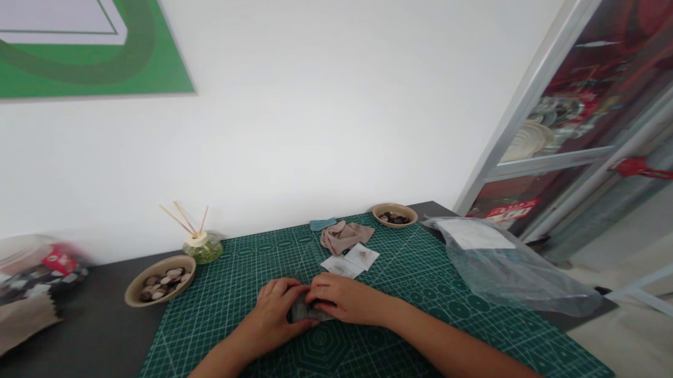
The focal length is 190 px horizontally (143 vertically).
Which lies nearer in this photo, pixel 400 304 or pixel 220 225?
pixel 400 304

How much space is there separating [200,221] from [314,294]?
30.3cm

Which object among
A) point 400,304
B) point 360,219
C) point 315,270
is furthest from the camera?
point 360,219

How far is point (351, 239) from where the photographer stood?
459 millimetres

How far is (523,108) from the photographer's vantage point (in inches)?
20.13

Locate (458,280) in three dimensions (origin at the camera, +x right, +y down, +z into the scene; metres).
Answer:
(0.229, 0.233, 0.403)

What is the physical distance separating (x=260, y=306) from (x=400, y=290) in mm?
249

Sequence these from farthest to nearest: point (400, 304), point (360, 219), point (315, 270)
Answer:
1. point (360, 219)
2. point (315, 270)
3. point (400, 304)

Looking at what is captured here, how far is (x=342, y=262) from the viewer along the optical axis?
42.9cm

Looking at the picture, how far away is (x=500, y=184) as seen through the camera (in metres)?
1.399

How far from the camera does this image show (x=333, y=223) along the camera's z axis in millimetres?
555

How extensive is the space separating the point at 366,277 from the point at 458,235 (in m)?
0.247

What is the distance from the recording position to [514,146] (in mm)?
714

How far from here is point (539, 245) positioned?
4.634 feet

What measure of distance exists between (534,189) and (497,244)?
1162 mm

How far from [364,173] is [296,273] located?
3.551 feet

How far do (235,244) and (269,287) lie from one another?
0.195 meters

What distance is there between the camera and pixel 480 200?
5.339 ft

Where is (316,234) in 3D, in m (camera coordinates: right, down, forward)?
(-0.055, 0.160, 0.508)

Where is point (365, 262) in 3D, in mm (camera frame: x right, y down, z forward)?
(60, 210, 432)

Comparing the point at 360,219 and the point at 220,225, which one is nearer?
the point at 220,225

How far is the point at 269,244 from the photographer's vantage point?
18.53 inches
